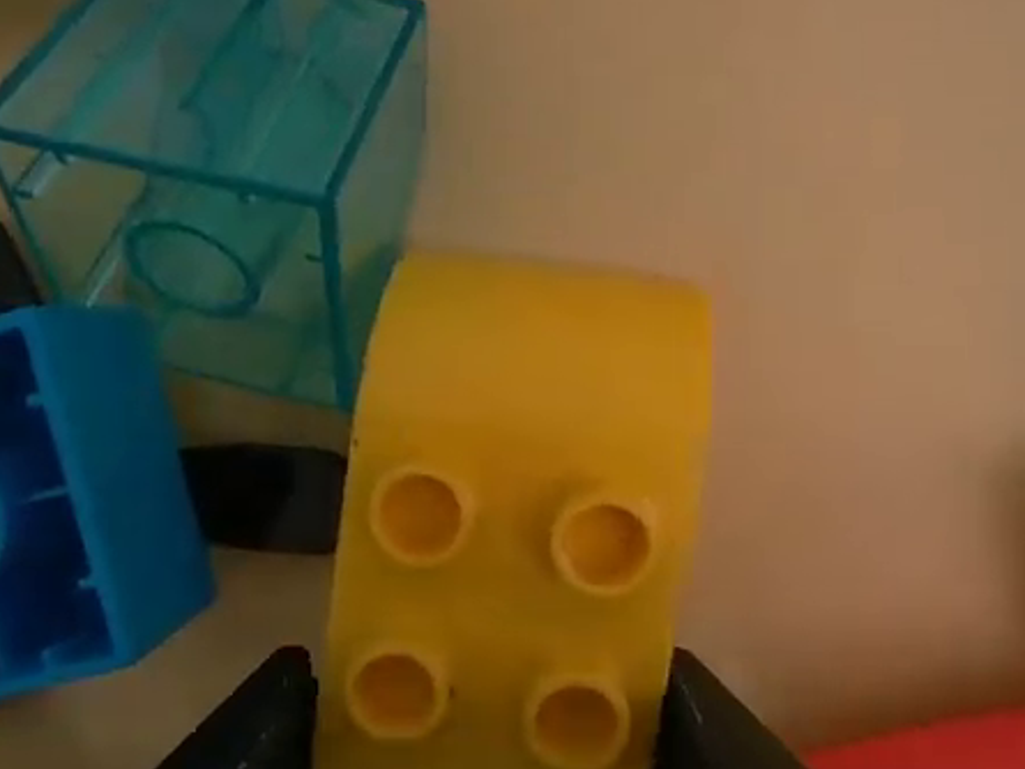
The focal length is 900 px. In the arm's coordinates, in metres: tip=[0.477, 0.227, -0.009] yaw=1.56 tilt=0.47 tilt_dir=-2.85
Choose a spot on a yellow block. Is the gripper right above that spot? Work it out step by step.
Yellow block: at (524, 367)
Spot straight below the gripper: (478, 698)
Error right in the image ≈ 0.007 m
Error up in the image ≈ 0.035 m
Image right, in the arm's axes = (cos(yaw), sin(yaw)) = (cos(1.56), sin(1.56)) = (0.011, 1.000)
Image up, in the arm's axes = (-sin(yaw), cos(yaw)) = (-1.000, 0.011)
Move = error right · image right + error up · image up = 0.007 · (0.011, 1.000) + 0.035 · (-1.000, 0.011) = (-0.035, 0.007) m
Goal = tip + move = (0.477, 0.227) + (-0.035, 0.007) = (0.442, 0.234) m
Length of the move = √((-0.035)² + 0.007²) = 0.036 m
Lined up (within 0.02 m)? 0.036 ≥ 0.02, so no
